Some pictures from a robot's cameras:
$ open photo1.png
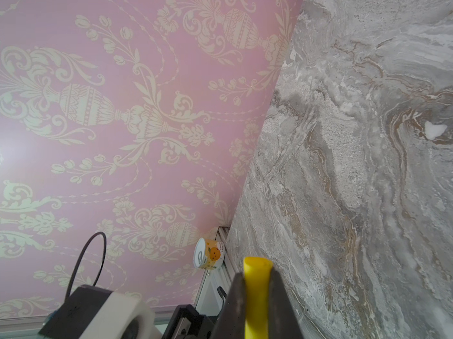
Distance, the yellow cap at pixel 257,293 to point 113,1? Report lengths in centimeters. 57.1
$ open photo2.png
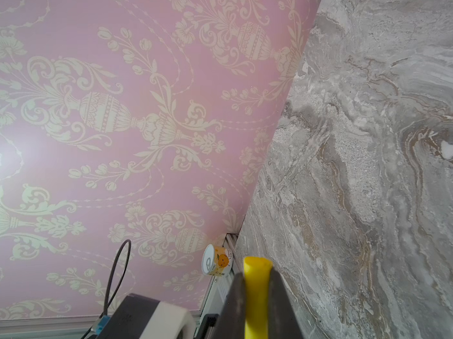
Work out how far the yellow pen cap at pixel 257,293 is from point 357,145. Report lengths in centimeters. 31.9
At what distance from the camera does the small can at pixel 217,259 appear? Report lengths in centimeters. 61.4
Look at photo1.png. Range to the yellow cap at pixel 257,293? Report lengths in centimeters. 9.0
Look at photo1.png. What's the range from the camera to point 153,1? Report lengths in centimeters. 47.6
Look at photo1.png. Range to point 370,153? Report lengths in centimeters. 26.9
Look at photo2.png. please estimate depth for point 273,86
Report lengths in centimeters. 60.0
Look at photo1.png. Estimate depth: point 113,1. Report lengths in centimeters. 45.9
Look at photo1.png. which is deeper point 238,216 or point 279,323 point 238,216
